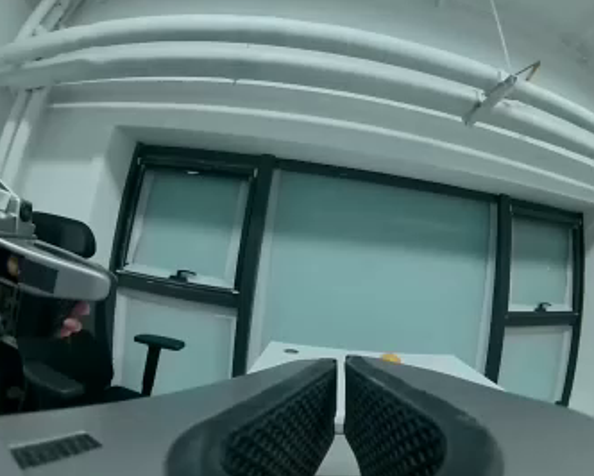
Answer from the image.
* **measured depth of the spot at (278, 331):** 1.70 meters
* **the spot at (315, 6) distance to camera:** 1.46 meters
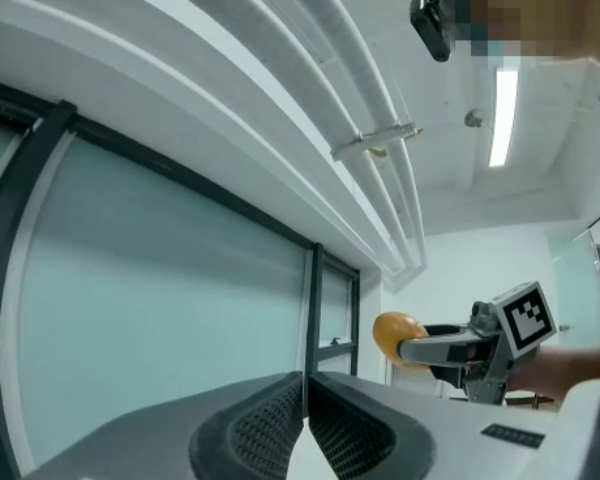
* **measured depth of the fruit seen at (398, 331):** 0.21 meters
* **the spot at (448, 390) distance to camera:** 1.76 meters
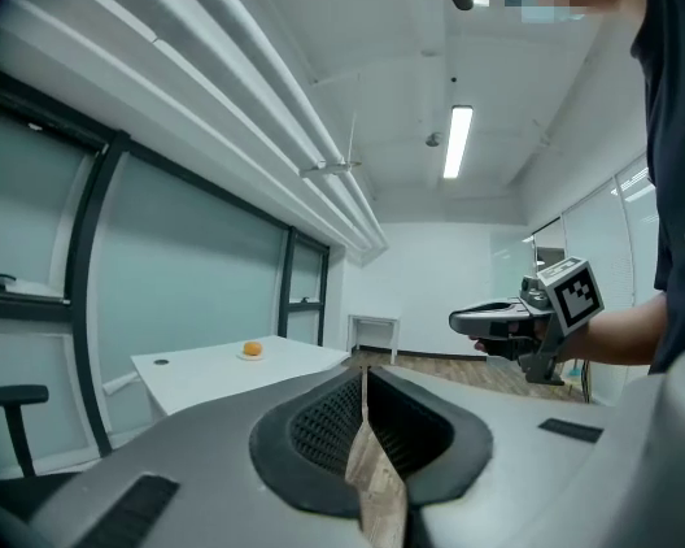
* **measured depth of the table seen at (213, 374):** 0.66 meters
* **the food seen at (252, 351) distance to camera:** 0.92 meters
